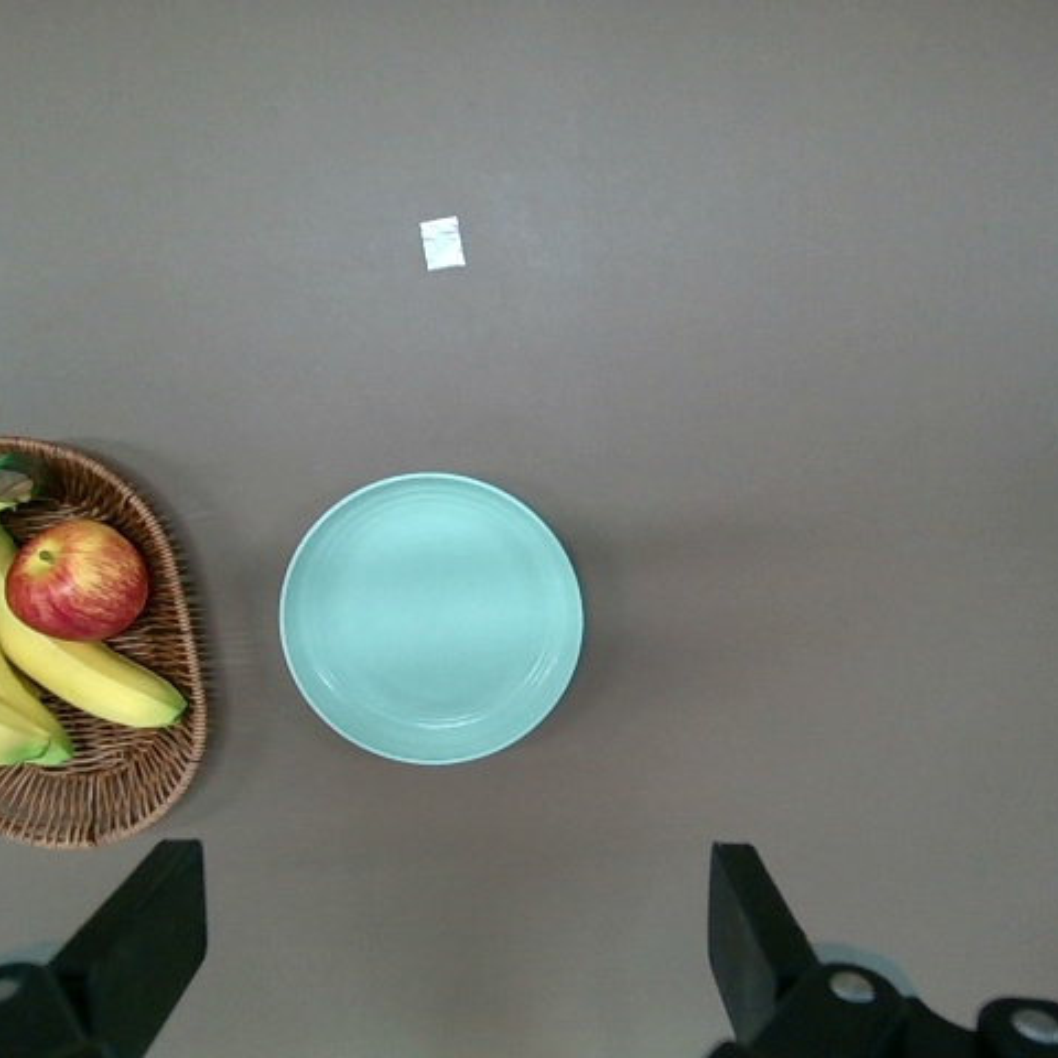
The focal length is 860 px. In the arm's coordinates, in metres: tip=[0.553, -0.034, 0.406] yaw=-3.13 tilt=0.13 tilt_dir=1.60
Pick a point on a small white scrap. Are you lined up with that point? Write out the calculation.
Small white scrap: pixel (441, 245)
Where the gripper would land: (495, 499)
Offset right in the image ≈ -0.029 m
Offset up in the image ≈ 0.158 m
Image right, in the arm's axes = (cos(yaw), sin(yaw)) = (cos(-3.13), sin(-3.13)) = (-1.000, -0.012)
Image up, in the arm's axes = (-sin(yaw), cos(yaw)) = (0.012, -1.000)
Move = offset right * image right + offset up * image up = -0.029 * (-1.000, -0.012) + 0.158 * (0.012, -1.000) = (0.031, -0.158) m
Goal = tip + move = (0.553, -0.034) + (0.031, -0.158) = (0.584, -0.192) m
Distance to move = sqrt(0.031^2 + (-0.158)^2) = 0.161 m
Lined up (within 0.02 m)? 0.161 >= 0.02, so no
